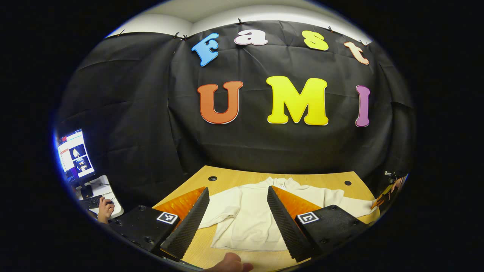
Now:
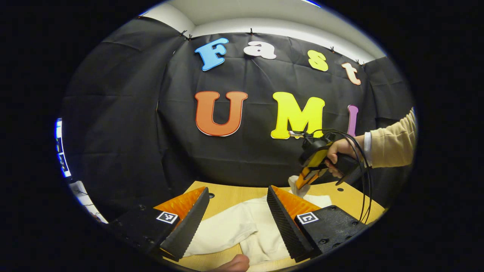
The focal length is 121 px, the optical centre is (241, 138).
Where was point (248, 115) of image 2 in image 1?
[245, 102]
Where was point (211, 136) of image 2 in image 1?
[215, 124]
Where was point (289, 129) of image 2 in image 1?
[286, 113]
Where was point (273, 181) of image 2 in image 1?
[274, 165]
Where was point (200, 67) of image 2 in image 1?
[198, 63]
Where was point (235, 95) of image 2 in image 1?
[231, 85]
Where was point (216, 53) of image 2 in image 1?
[210, 48]
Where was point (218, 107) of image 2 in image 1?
[218, 98]
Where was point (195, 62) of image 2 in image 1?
[194, 60]
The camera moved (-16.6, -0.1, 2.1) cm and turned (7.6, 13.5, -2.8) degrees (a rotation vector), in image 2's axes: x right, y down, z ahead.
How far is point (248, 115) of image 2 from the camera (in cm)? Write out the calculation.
Same point in image 1: (245, 102)
Lens distortion: too large to triangulate
Estimated depth ≈ 65.1 cm
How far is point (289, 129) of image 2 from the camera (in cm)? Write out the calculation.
Same point in image 1: (286, 113)
Lens distortion: small
Without the rotation = (286, 113) rotated by (-7.6, -13.5, 2.8) degrees = (256, 132)
Shift in x = 256 - 289 = -33 px
Pixels from centre = 256 - 241 = 15 px
Depth = (focal length × move right - pixels from centre × move ahead) / shift = (121 × (-16.6) - 15 × 2.1) / (-33) = (-2008.6 - 31.5) / (-33) = -2040.1 / (-33) = 61.8 cm
